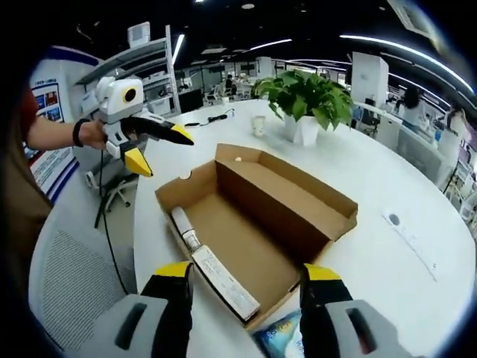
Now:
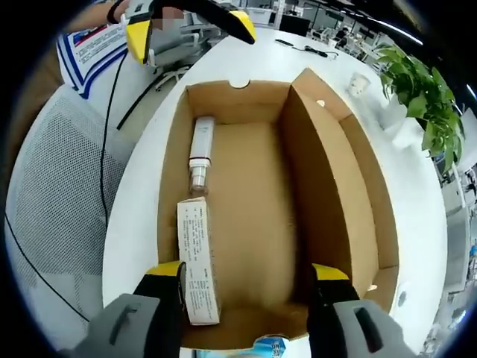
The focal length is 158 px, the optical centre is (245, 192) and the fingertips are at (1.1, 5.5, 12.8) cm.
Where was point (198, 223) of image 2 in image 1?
[210, 258]
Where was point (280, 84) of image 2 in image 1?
[209, 164]
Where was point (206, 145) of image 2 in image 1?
[187, 222]
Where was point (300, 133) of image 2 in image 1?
[237, 186]
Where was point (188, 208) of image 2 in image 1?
[199, 254]
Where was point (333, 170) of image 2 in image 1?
[270, 194]
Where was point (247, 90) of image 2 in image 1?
[192, 178]
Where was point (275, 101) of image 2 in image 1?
[211, 176]
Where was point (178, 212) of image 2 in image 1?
[195, 258]
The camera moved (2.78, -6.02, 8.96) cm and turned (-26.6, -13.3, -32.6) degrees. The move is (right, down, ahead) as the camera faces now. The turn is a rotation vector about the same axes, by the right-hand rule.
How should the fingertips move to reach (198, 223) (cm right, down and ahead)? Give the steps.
Match in image 1: (210, 258)
Lens distortion: small
Without the rotation = (210, 258) rotated by (26.6, 13.3, 32.6) degrees = (239, 167)
Disparity in y = 167 - 223 = -56 px
Pixels from centre = 167 - 192 = -25 px
Depth = (focal length * move down - pixels from centre * move ahead) / disparity = (158 * (-6.02) - (-25) * 8.96) / (-56) = (-951.16 - (-224)) / (-56) = -727.16 / (-56) = 13.0 cm
Right of the camera ~ -4.1 cm
Down from the camera ~ 2.7 cm
From the fingertips = (right, down, depth) - fingertips = (-4.1, 2.7, 13.0) - (1.1, 5.5, 12.8) = (-5.2, -2.8, 0.2) cm
If I closed now, would that point be between the fingertips? no
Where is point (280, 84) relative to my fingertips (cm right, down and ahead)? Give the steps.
Match in image 1: (209, 164)
Lens distortion: too large to triangulate
Estimated depth ~ 18.3 cm
Right of the camera ~ 4.9 cm
Down from the camera ~ -15.4 cm
From the fingertips = (right, down, depth) - fingertips = (4.9, -15.4, 18.3) - (1.1, 5.5, 12.8) = (3.8, -20.9, 5.5) cm
If I closed now, would that point be between the fingertips? no
